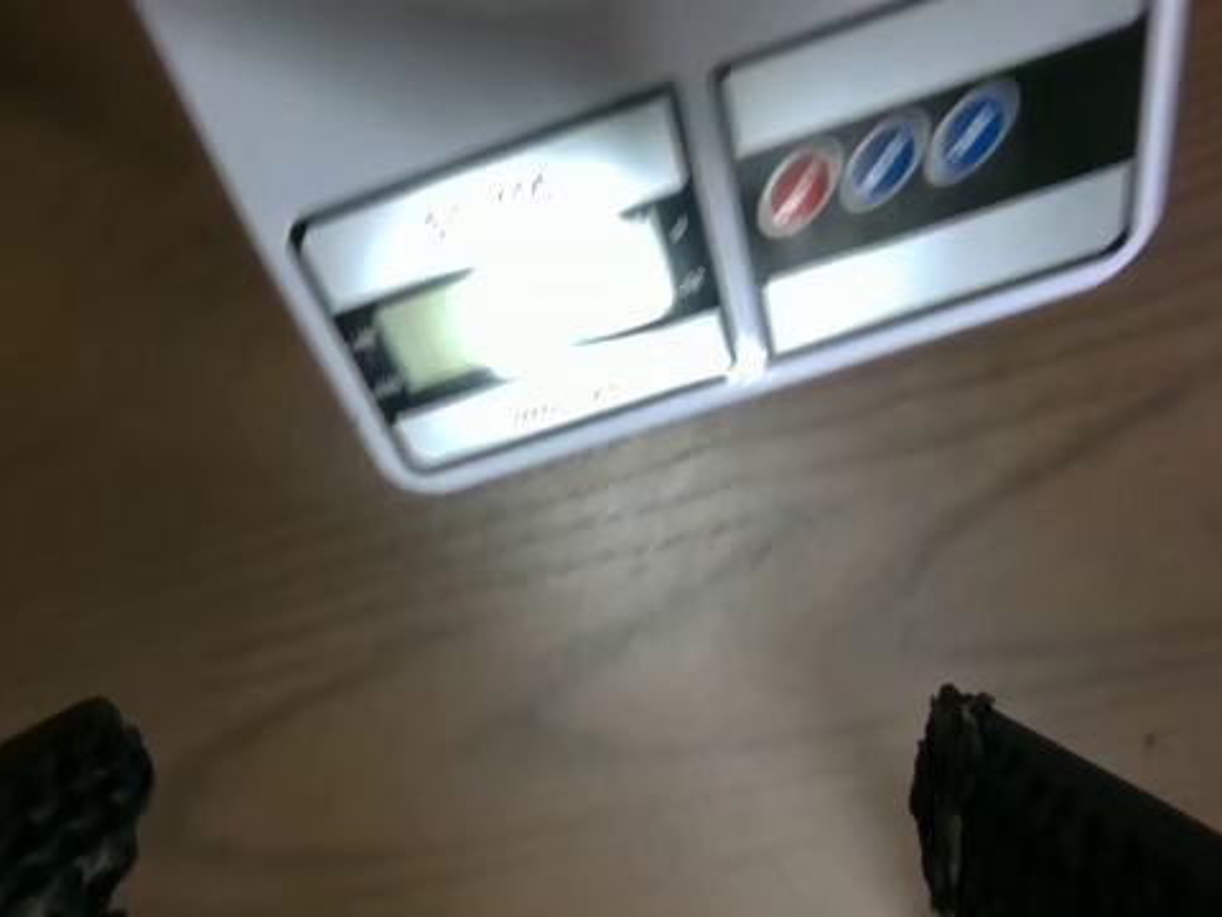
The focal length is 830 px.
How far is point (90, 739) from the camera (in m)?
0.086
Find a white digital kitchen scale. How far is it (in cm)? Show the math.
Location: (614, 207)
Edge pixels: (258, 245), (1141, 245)
Span in pixels = 1141 - 258 = 883 px
Real span: about 15.9 cm
Distance from the camera = focal length * real span / span in pixels = 830 * 15.9 / 883 = 14.9 cm
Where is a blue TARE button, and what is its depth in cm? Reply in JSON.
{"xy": [971, 136], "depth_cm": 13.7}
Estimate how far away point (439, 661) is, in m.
0.212
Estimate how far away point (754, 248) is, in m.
0.147
